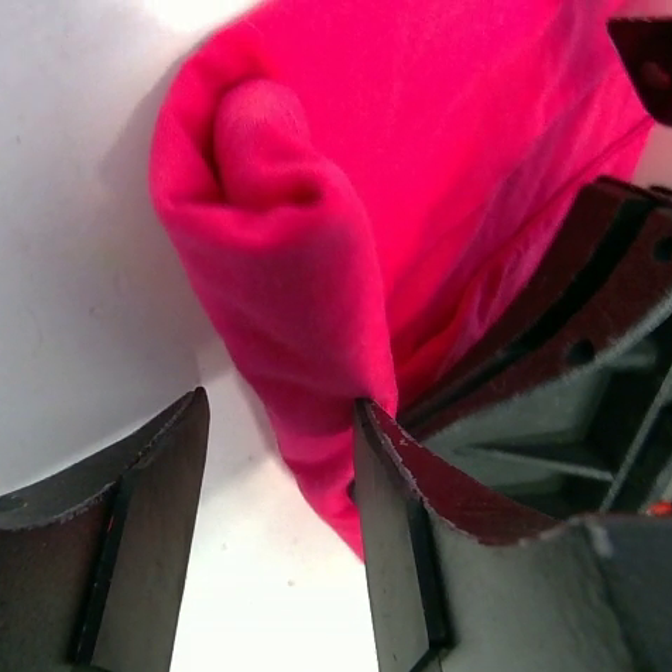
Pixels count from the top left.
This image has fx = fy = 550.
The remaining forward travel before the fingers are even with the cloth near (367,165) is 0.060 meters.
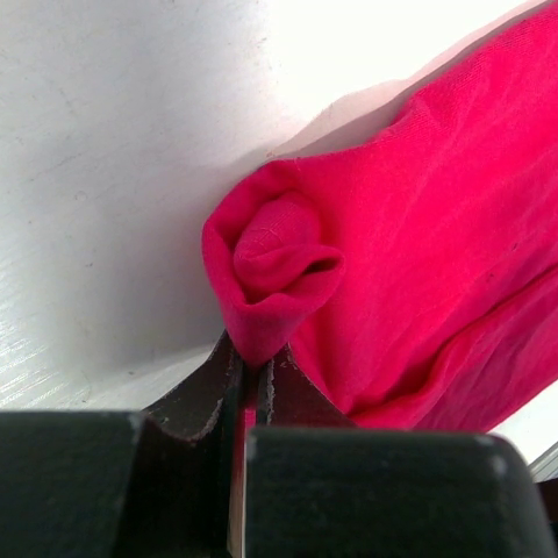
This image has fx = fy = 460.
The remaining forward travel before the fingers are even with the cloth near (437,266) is 0.037 meters.
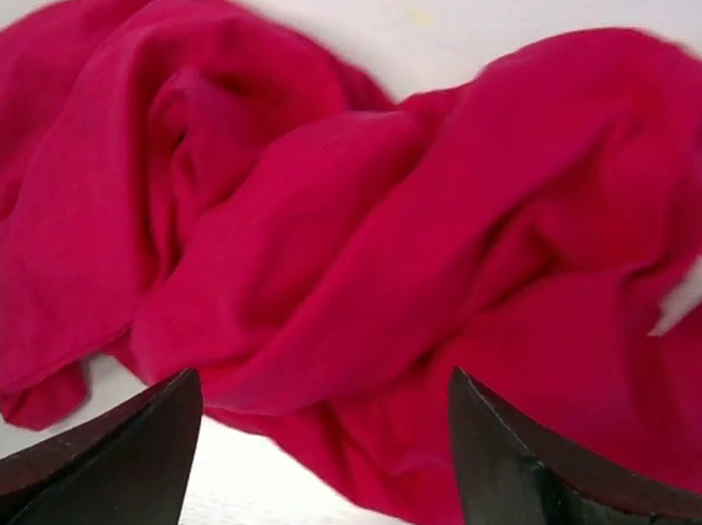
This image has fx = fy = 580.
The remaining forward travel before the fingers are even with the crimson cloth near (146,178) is 0.127 meters.
